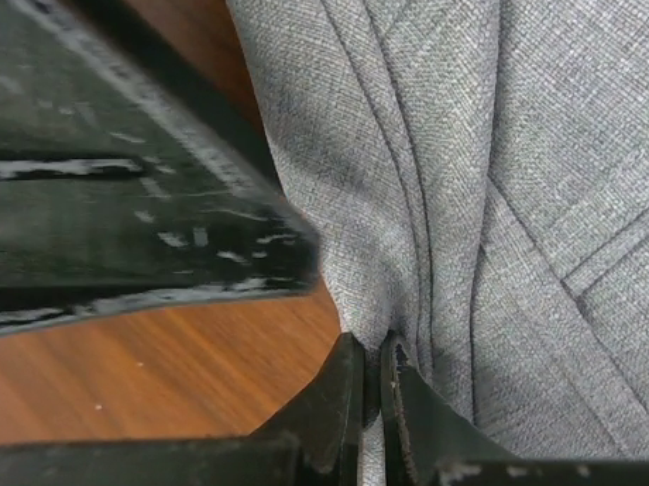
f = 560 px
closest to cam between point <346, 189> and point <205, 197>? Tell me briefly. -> Comparing point <346, 189> and point <205, 197>, the smaller distance from the camera belongs to point <205, 197>.
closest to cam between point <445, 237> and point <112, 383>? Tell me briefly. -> Comparing point <445, 237> and point <112, 383>, the smaller distance from the camera belongs to point <445, 237>.
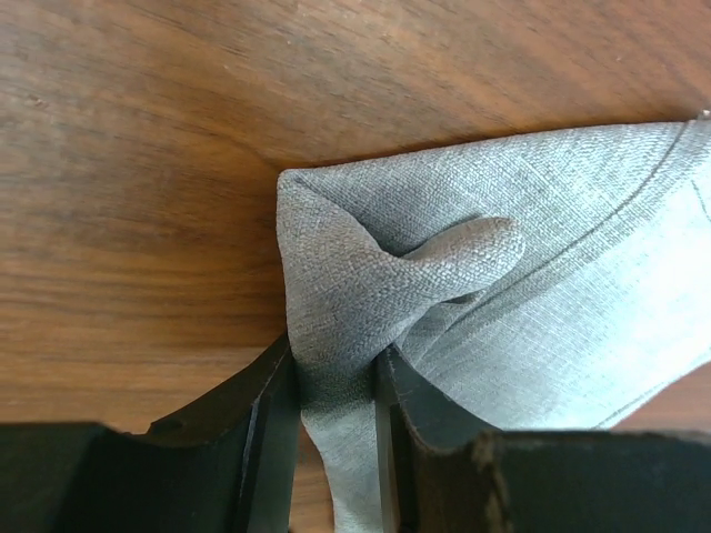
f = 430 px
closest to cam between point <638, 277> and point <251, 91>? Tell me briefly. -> Comparing point <638, 277> and point <251, 91>, the smaller distance from the camera belongs to point <251, 91>.
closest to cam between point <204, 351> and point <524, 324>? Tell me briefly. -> Comparing point <204, 351> and point <524, 324>, the smaller distance from the camera belongs to point <204, 351>.
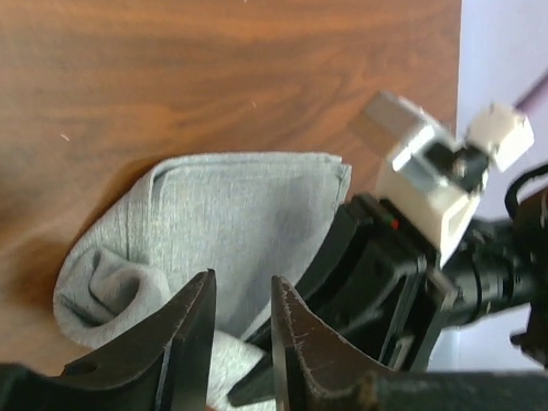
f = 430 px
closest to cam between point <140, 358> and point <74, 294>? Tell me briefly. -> Comparing point <140, 358> and point <74, 294>, the smaller distance from the camera belongs to point <140, 358>.
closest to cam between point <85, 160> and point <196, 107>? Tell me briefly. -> Comparing point <85, 160> and point <196, 107>, the smaller distance from the camera belongs to point <85, 160>.
